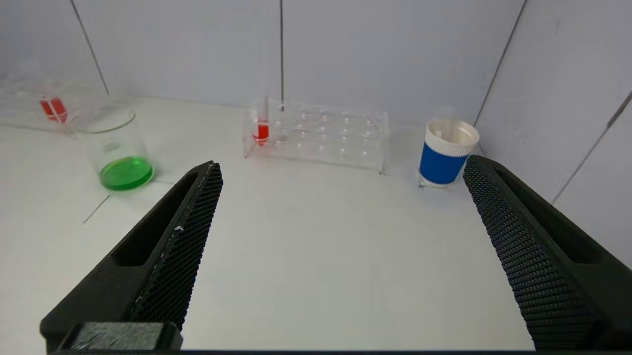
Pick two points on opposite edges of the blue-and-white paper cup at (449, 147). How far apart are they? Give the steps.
Real size ≈ 10.6 cm
Opposite edges: (443, 187), (455, 119)
Size in the image = √((455 - 443)² + (187 - 119)²) = 69 px
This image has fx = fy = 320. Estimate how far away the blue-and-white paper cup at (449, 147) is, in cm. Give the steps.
Depth = focal length × real size / size in the image = 320 × 10.6 / 69 = 49.2 cm
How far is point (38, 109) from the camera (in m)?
0.558
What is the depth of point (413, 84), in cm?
61.4
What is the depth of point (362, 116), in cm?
61.5
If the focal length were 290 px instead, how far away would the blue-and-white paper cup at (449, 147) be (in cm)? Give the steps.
Depth = focal length × real size / size in the image = 290 × 10.6 / 69 = 44.6 cm
